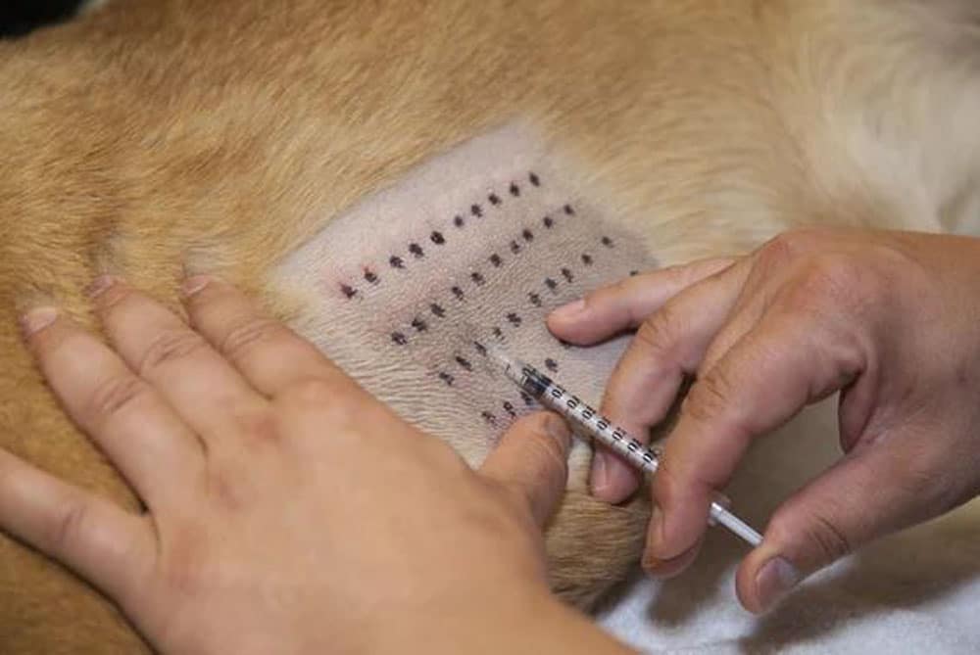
More than 130 centimeters between the camera and the syringe near 607,433? Reply YES or NO. NO
Distance between the syringe near 607,433 and the spot at 395,292 please
(in centimeters) 7.6
How far is the spot at 518,484 to the spot at 304,244 (centimeters)? 10.6
Camera distance of the spot at 518,484 (centimeters)? 64.5
Find the depth of the spot at 304,244. (in centimeters) 69.3
